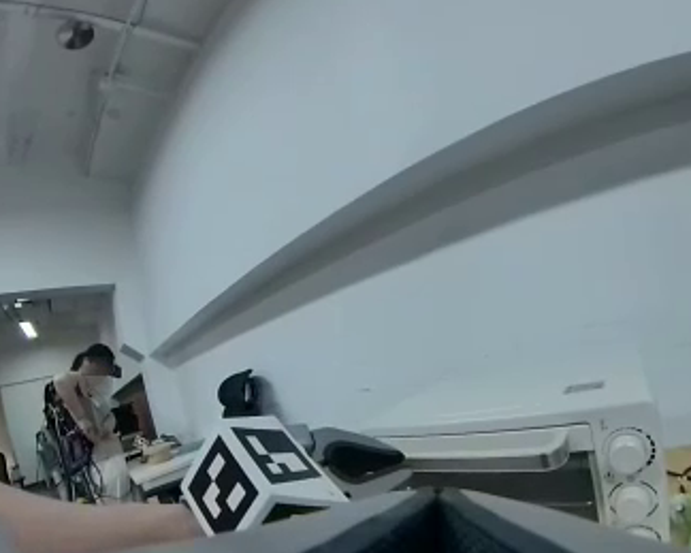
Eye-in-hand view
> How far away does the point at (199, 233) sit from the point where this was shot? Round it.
168 cm
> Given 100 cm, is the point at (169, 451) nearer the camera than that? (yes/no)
No
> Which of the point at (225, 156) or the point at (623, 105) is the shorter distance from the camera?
The point at (623, 105)
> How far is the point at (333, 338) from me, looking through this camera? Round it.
114 cm
